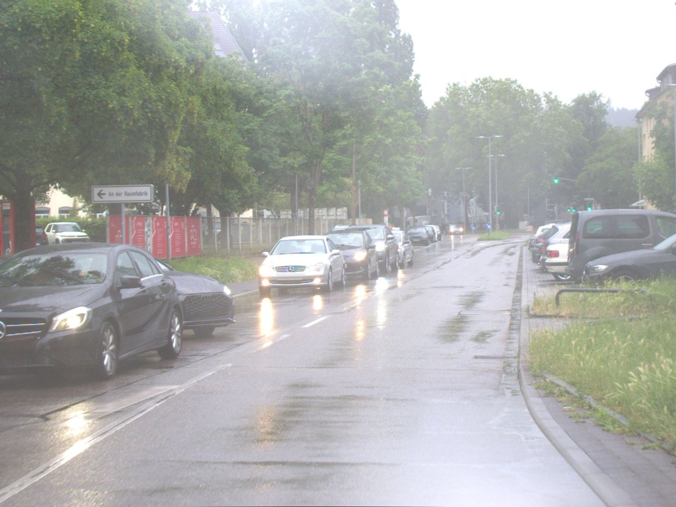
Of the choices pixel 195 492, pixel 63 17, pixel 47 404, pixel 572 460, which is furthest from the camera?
pixel 63 17

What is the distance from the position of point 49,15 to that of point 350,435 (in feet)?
70.9

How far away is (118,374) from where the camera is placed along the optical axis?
48.6 ft

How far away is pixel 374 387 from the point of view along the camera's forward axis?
558 inches

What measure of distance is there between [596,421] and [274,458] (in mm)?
2889

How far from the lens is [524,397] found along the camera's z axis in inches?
536

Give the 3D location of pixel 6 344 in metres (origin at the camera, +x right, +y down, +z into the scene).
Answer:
(-3.28, 0.90, 14.30)

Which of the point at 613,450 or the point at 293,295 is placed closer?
the point at 613,450

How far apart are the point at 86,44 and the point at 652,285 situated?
574 inches

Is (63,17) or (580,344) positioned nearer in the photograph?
(580,344)

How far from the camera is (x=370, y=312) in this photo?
88.9ft

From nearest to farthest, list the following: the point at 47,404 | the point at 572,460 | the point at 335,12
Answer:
the point at 572,460 < the point at 47,404 < the point at 335,12

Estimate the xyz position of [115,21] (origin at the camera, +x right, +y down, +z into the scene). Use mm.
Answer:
(-5550, -5740, 35985)

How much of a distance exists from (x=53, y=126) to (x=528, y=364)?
1916 centimetres

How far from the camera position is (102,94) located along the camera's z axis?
33.3 meters

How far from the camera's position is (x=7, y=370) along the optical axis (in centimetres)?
1423

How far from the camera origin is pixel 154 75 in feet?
113

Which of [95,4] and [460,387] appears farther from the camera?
[95,4]

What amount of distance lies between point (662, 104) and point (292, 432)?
72024 millimetres

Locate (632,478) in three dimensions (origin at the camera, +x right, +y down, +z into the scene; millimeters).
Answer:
(1807, 1370, 8937)

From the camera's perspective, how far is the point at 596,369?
13.2 metres

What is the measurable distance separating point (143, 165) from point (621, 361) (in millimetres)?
24821

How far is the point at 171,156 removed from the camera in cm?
3780
